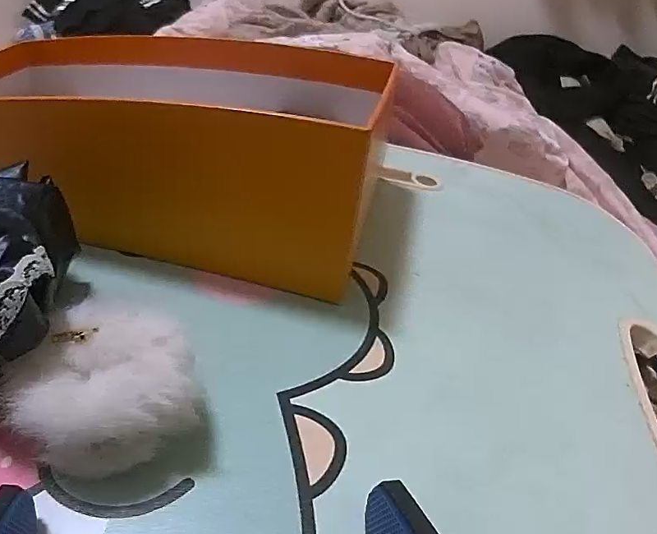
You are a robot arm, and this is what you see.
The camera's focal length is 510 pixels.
Estimate the distance from the camera to point (355, 143). I need it in cm. A rough figure will do.
Answer:
I'd estimate 15 centimetres.
Estimate the distance from the camera to point (534, 198). I need it in cm. A rough figure will do.
Answer:
I'd estimate 29 centimetres.
Estimate the distance from the camera to point (500, 439). I need it in cm. A rough figure will do.
Answer:
I'd estimate 14 centimetres.
Estimate the distance from the camera to point (296, 461). I need it in cm. A rough figure will do.
Answer:
I'd estimate 12 centimetres.
Estimate the distance from the camera to point (543, 508). I need it in cm. A rough figure will do.
Answer:
I'd estimate 12 centimetres.
Estimate the distance from the camera to point (470, 411). I need it in cm. A rough figure will do.
Answer:
I'd estimate 15 centimetres.
